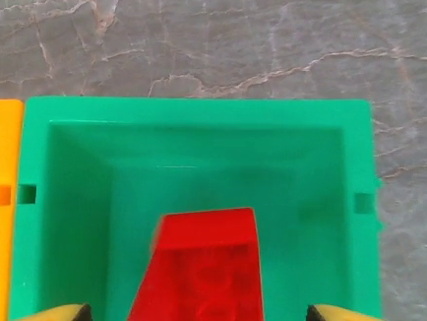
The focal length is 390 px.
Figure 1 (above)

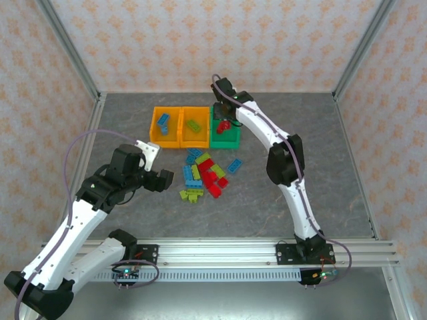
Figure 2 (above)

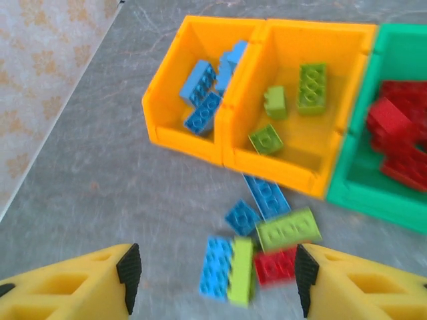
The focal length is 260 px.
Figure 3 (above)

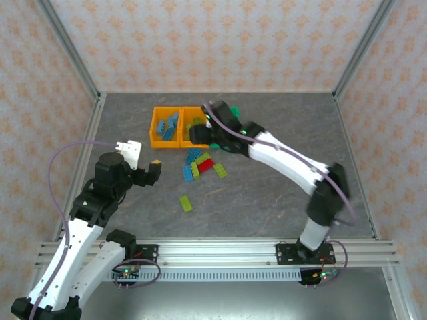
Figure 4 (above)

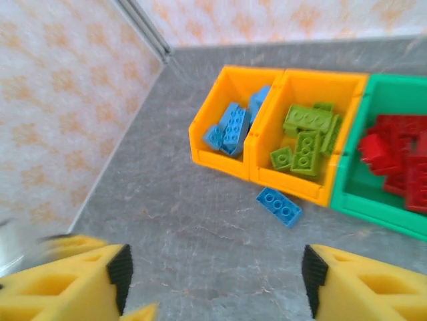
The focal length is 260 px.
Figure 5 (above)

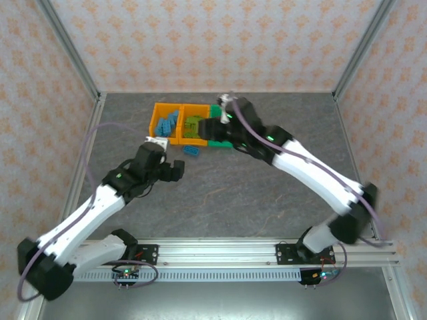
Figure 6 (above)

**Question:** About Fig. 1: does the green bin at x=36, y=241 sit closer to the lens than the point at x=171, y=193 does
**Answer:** Yes.

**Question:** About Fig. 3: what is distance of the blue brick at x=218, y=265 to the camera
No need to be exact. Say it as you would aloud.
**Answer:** Twenty-nine centimetres.

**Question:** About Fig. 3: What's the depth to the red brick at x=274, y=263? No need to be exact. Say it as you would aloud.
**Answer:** Twenty-seven centimetres.

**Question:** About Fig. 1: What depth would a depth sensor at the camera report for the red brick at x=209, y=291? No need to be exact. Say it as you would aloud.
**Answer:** Sixteen centimetres.

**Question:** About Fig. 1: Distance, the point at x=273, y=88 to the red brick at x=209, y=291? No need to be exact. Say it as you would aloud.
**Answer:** Twelve centimetres.

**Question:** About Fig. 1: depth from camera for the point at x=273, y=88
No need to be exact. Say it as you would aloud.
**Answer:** Twenty-two centimetres.

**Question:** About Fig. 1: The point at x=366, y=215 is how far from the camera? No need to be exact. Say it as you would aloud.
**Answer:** Twelve centimetres.

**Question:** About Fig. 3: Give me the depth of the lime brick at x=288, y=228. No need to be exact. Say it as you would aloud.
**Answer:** Twenty-nine centimetres.

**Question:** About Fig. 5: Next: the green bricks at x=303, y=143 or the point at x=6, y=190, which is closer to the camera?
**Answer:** The green bricks at x=303, y=143.

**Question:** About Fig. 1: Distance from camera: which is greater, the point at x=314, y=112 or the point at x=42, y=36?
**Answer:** The point at x=42, y=36.

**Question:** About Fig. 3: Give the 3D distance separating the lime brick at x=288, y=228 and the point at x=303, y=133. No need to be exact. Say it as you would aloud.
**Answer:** Twelve centimetres.

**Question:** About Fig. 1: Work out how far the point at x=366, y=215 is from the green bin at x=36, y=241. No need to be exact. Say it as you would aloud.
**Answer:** Eleven centimetres.

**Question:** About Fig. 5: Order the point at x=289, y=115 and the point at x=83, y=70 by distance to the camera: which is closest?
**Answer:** The point at x=289, y=115.

